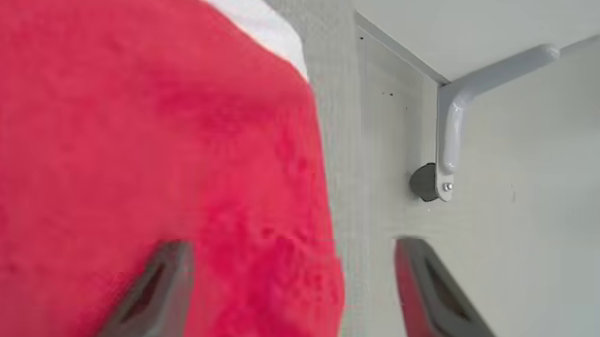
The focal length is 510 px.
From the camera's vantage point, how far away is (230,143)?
127 mm

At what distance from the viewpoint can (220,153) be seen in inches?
4.91

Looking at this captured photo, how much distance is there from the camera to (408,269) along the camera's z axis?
9.8 centimetres

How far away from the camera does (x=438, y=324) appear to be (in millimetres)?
83
